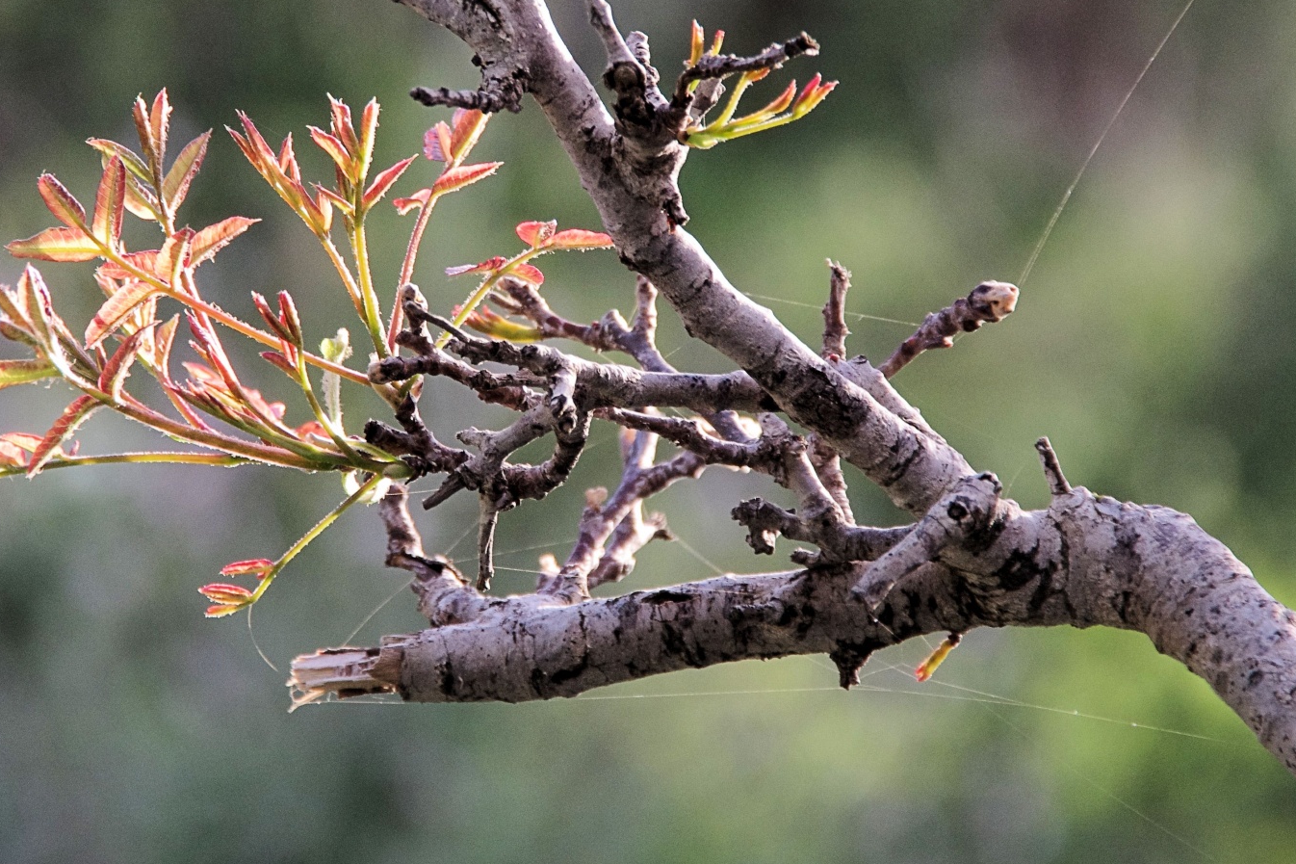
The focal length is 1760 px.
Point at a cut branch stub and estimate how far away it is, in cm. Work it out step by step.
Pixel: (956, 322)
Opposite edges: (880, 368), (1015, 286)
Size in pixels = sqrt((1015 - 880)^2 + (368 - 286)^2) = 158 px
Actual size: about 2.1 cm
Depth = focal length * actual size / size in pixels = 1760 * 2.1 / 158 = 23.4 cm
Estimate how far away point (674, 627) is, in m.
0.213
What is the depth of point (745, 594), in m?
0.211
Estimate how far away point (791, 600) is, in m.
0.207
